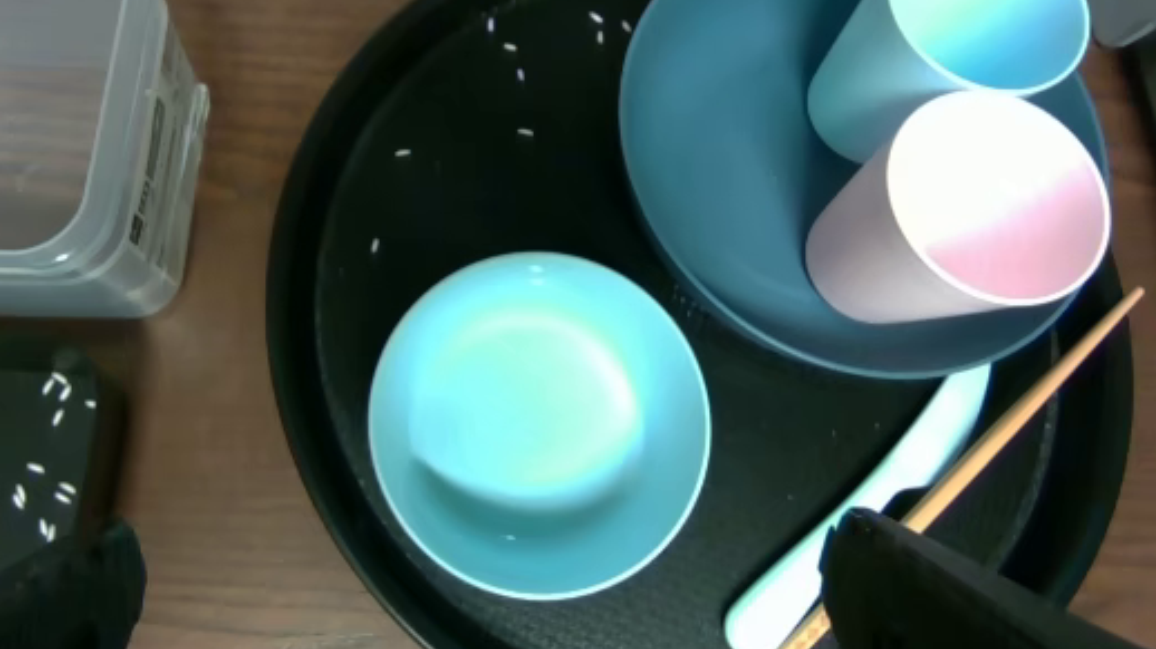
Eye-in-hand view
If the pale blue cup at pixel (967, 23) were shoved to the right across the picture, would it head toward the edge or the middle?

The edge

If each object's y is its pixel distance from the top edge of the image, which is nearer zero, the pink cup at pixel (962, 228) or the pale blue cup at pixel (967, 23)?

The pale blue cup

